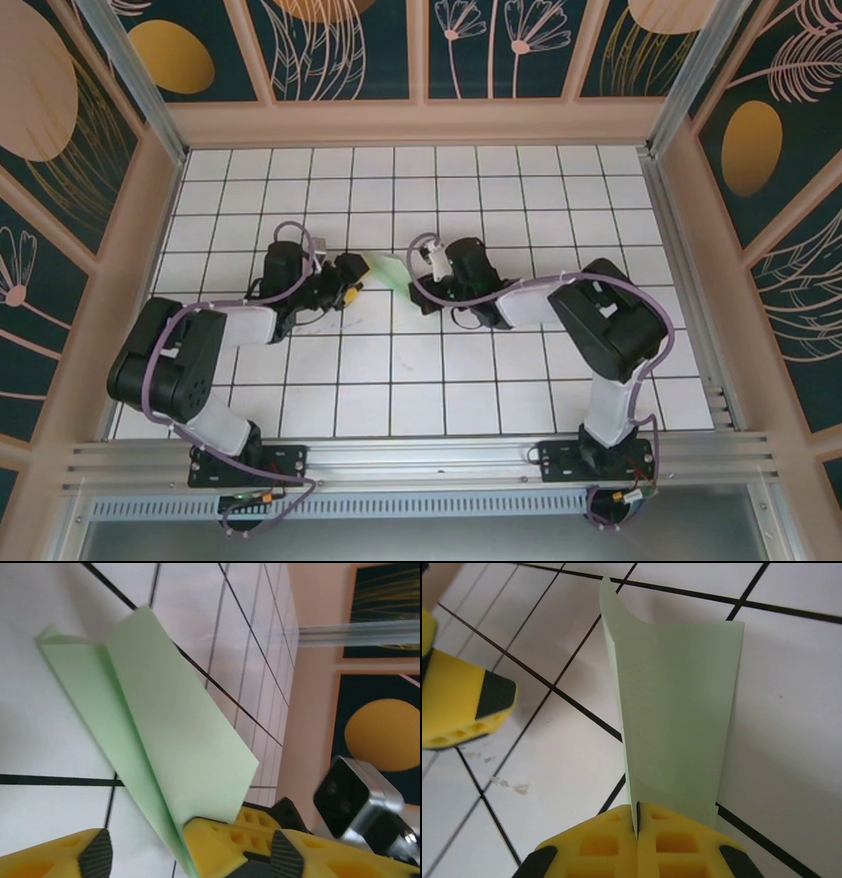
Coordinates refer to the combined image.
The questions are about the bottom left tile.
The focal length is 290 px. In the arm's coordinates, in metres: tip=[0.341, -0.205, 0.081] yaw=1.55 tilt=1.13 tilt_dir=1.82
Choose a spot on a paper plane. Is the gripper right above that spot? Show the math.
Paper plane: pixel (167, 743)
Going straight down, the gripper lands at: (43, 800)
Gap right in the picture: about 0.047 m
Gap up in the picture: about 0.019 m
Picture right, in the arm's axes = (cos(yaw), sin(yaw)) = (cos(1.55), sin(1.55)) = (0.021, 1.000)
Picture up, in the arm's axes = (-sin(yaw), cos(yaw)) = (-1.000, 0.021)
Move = gap right * picture right + gap up * picture up = 0.047 * (0.021, 1.000) + 0.019 * (-1.000, 0.021) = (-0.018, 0.047) m
Goal = tip + move = (0.341, -0.205) + (-0.018, 0.047) = (0.323, -0.158) m
Length of the move = sqrt((-0.018)^2 + 0.047^2) = 0.050 m
Lined up (within 0.02 m)? 0.050 >= 0.02, so no
